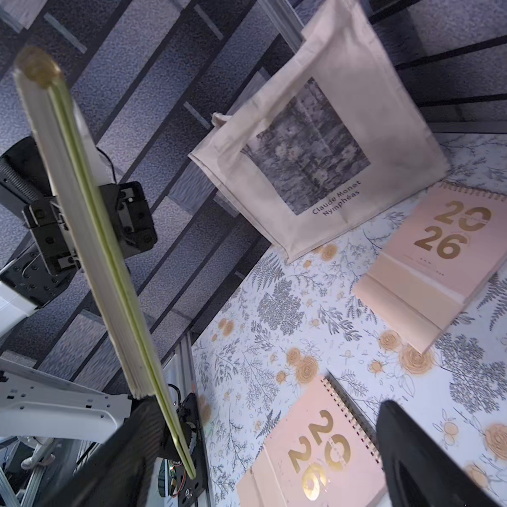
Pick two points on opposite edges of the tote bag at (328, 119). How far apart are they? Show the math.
Real size: about 34.8 cm
Edge pixels: (214, 184), (400, 80)
Size in the image = sqrt((400 - 214)^2 + (184 - 80)^2) = 213 px
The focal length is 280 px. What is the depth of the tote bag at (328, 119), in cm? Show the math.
Depth = focal length * real size / size in the image = 280 * 34.8 / 213 = 45.7 cm
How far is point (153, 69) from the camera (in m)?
0.586
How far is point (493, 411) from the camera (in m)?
0.276
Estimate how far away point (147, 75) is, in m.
0.588
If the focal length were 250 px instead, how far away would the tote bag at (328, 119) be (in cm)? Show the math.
Depth = focal length * real size / size in the image = 250 * 34.8 / 213 = 40.8 cm
